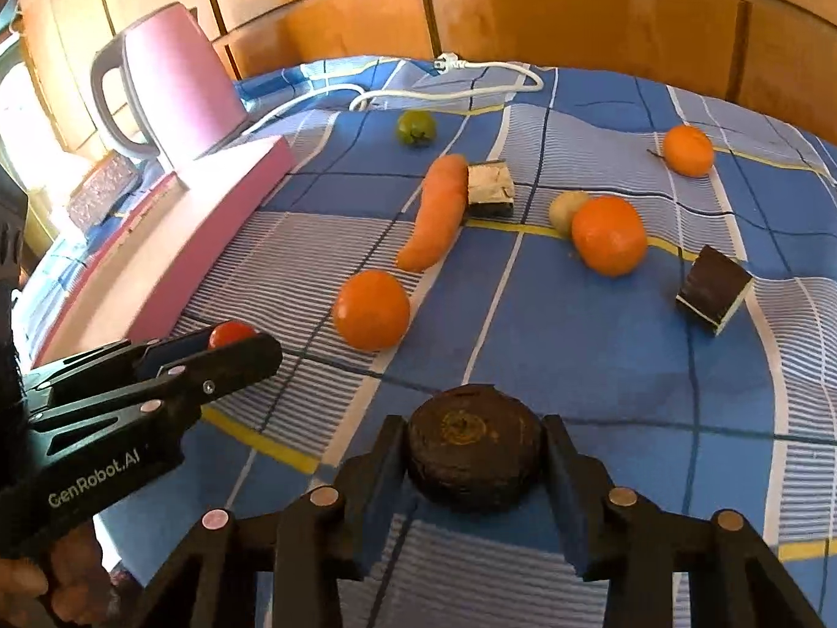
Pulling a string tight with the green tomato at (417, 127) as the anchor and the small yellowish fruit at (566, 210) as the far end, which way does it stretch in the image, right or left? right
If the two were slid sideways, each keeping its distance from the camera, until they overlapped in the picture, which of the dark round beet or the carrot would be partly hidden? the carrot
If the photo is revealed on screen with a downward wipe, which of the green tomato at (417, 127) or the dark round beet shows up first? the green tomato
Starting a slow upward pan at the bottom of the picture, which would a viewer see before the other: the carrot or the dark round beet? the dark round beet
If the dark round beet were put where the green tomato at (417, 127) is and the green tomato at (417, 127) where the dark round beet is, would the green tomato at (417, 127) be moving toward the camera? yes
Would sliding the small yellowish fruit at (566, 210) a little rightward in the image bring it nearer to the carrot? no
